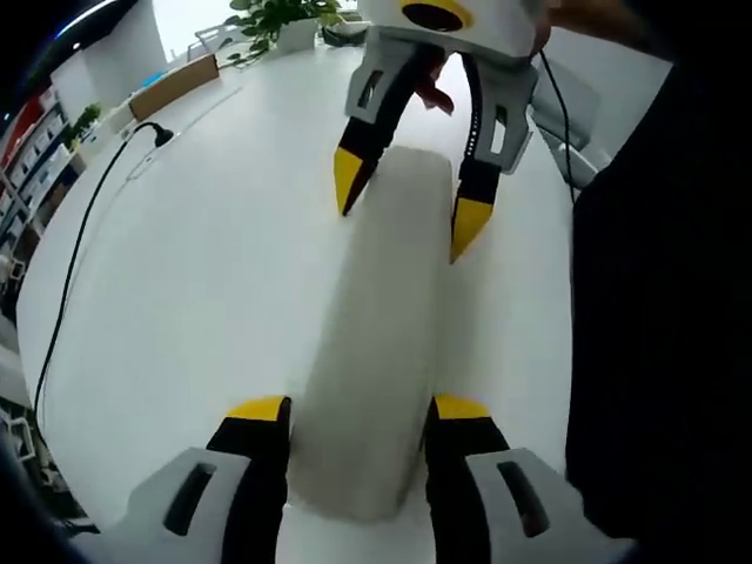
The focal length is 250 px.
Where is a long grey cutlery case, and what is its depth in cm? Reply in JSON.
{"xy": [382, 341], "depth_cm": 10.8}
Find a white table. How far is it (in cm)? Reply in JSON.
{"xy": [200, 270], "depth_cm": 15.1}
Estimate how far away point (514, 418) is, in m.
0.111
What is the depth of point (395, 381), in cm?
9.9
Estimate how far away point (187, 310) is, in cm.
13.7
